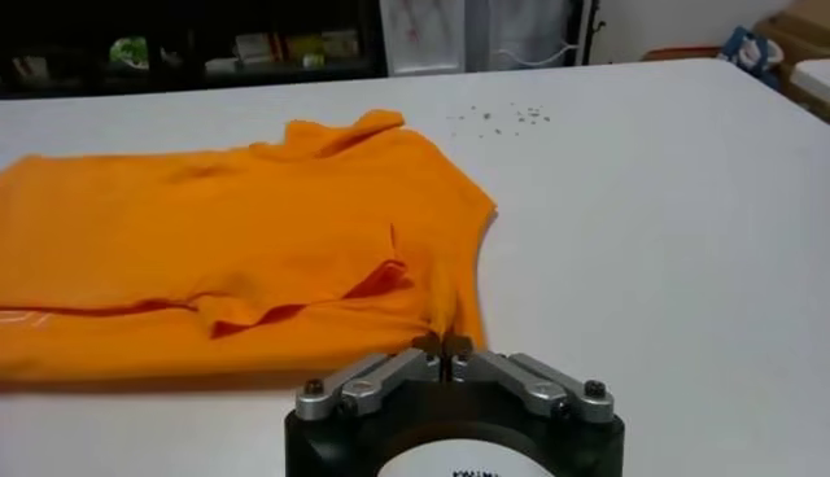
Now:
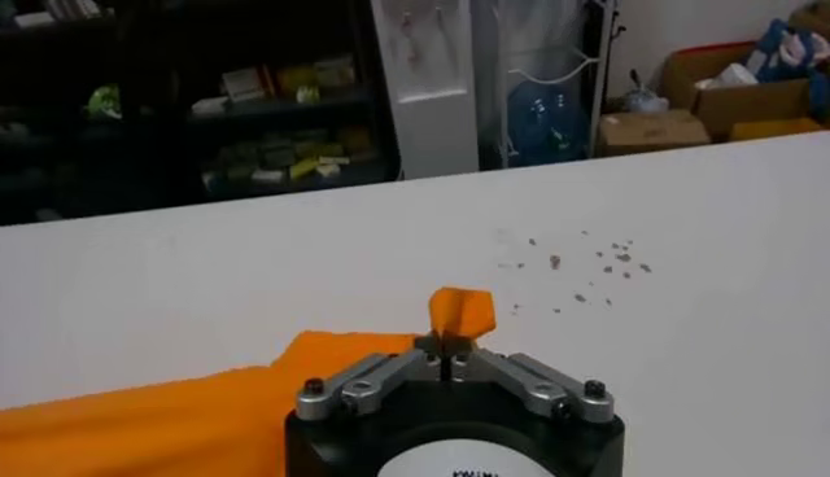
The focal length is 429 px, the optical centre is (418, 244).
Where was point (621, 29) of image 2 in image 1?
[602, 24]
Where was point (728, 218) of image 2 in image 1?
[613, 98]
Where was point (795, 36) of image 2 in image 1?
[753, 42]
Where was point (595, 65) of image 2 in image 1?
[574, 50]
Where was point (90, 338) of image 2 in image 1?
[144, 150]
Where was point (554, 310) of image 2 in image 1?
[479, 137]
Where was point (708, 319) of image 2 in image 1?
[580, 141]
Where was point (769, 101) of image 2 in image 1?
hidden
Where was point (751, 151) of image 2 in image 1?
[645, 66]
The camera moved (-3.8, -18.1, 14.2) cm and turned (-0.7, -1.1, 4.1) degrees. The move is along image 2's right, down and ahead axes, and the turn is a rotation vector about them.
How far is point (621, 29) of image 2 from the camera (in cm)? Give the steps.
Match in image 1: (602, 24)
Lens distortion: small
With the camera's turn undone = (602, 24) rotated by (0.7, 1.1, -4.1) degrees = (596, 2)
Shift in y = 2 - 29 = -27 px
Pixels from centre = 2 - 244 = -242 px
Depth = (focal length × move down - pixels from centre × move ahead) / shift = (429 × (-18.1) - (-242) × 14.2) / (-27) = (-7764.9 - (-3436.4)) / (-27) = -4328.5 / (-27) = 160.3 cm
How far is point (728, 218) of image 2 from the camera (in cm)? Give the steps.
Match in image 1: (613, 98)
Lens distortion: small
With the camera's turn undone = (613, 98) rotated by (0.7, 1.1, -4.1) degrees = (613, 77)
Shift in y = 77 - 218 = -141 px
Pixels from centre = 77 - 244 = -167 px
Depth = (focal length × move down - pixels from centre × move ahead) / shift = (429 × (-18.1) - (-167) × 14.2) / (-141) = (-7764.9 - (-2371.4)) / (-141) = -5393.5 / (-141) = 38.3 cm
